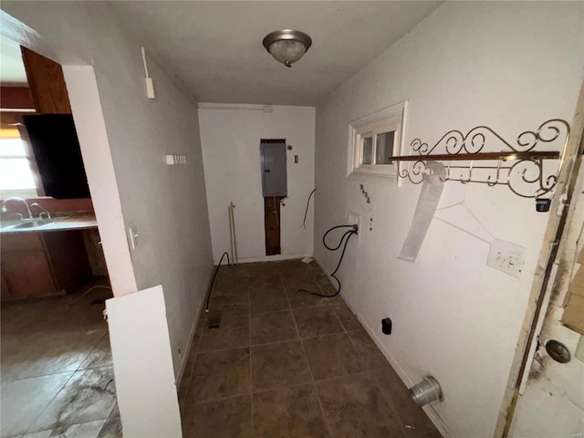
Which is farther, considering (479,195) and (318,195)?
(318,195)

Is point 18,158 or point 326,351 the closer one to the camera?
point 326,351

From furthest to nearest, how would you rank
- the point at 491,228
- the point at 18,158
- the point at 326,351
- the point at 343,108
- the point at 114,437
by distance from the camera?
the point at 18,158 → the point at 343,108 → the point at 326,351 → the point at 114,437 → the point at 491,228

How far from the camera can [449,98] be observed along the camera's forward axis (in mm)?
1145

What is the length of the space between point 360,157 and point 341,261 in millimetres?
1199

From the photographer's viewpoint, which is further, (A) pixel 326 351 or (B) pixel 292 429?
(A) pixel 326 351

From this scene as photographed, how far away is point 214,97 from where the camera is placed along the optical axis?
109 inches

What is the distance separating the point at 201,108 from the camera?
3033 mm

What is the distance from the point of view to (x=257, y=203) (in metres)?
3.52

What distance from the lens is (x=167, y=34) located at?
4.43 ft

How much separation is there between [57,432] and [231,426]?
104cm

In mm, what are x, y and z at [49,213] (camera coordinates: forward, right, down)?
(2818, -3023, -63)

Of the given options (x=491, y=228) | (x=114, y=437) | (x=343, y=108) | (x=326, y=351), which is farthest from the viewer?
(x=343, y=108)

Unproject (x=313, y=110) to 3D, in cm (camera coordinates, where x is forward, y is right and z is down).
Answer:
(332, 32, -159)

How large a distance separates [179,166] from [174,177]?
21 cm

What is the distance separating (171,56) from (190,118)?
106 cm

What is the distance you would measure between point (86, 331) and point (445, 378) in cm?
298

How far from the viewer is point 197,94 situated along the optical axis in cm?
264

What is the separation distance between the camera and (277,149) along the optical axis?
10.8 ft

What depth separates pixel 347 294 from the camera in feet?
8.39

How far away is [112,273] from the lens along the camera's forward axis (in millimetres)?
1114

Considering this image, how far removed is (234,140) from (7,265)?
2.86 meters

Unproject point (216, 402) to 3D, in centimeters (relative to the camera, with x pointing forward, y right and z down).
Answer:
(153, -51, 125)
